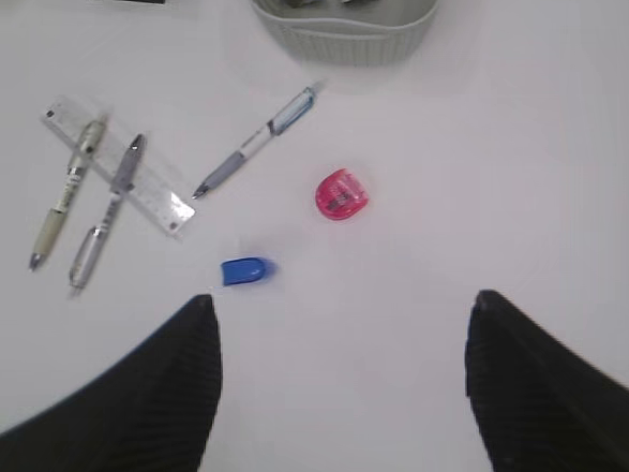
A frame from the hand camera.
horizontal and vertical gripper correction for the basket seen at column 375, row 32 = right by 3.2 centimetres; up by 2.3 centimetres
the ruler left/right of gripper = left
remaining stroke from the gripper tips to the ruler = 36.6 centimetres
